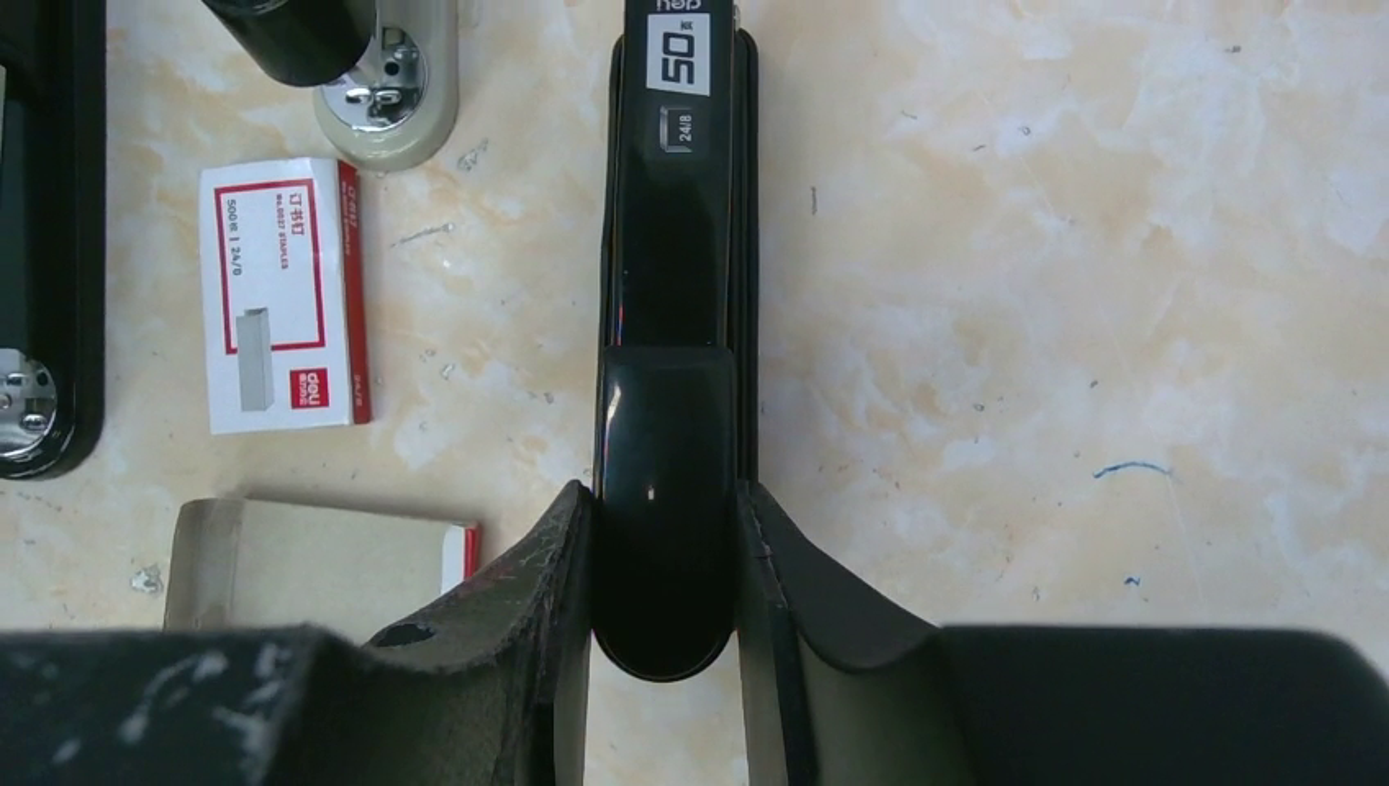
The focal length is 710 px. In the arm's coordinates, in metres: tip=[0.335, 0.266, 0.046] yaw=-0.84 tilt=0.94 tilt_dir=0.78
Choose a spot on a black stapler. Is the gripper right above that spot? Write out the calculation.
Black stapler: at (54, 189)
Going straight down, the gripper lands at: (676, 495)
Offset right in the picture ≈ -0.170 m
Offset up in the picture ≈ 0.079 m
Picture right, in the arm's axes = (cos(yaw), sin(yaw)) = (cos(-0.84), sin(-0.84)) = (0.667, -0.745)
Picture up, in the arm's axes = (-sin(yaw), cos(yaw)) = (0.745, 0.667)
Move = offset right × picture right + offset up × picture up = -0.170 × (0.667, -0.745) + 0.079 × (0.745, 0.667) = (-0.055, 0.179) m
New position = tip + move = (0.335, 0.266) + (-0.055, 0.179) = (0.280, 0.445) m
Distance to move = √((-0.055)² + 0.179²) = 0.187 m
Lined up (within 0.02 m)? 0.187 ≥ 0.02, so no
